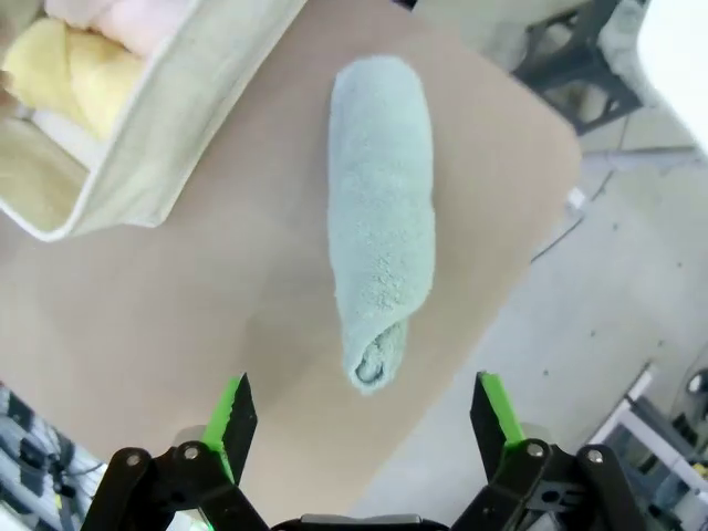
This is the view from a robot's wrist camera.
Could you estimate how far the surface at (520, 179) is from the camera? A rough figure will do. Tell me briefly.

I'd say 34 cm.

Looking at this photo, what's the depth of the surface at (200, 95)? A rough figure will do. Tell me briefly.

25 cm.

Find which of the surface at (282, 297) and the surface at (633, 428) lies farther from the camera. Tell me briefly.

The surface at (633, 428), I'd say.

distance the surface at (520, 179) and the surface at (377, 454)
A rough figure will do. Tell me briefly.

It's about 30 cm.

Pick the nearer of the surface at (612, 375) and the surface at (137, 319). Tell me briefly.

It looks like the surface at (137, 319) is nearer.

